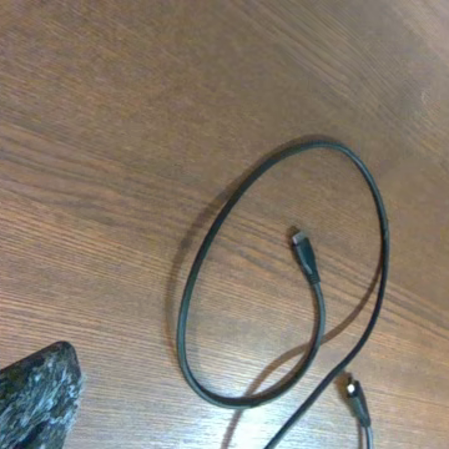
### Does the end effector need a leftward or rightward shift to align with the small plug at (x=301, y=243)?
Right

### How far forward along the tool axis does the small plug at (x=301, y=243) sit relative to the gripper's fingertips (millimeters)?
212 millimeters

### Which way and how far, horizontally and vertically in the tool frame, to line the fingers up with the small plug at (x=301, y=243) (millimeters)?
Right: 16 millimeters, down: 83 millimeters

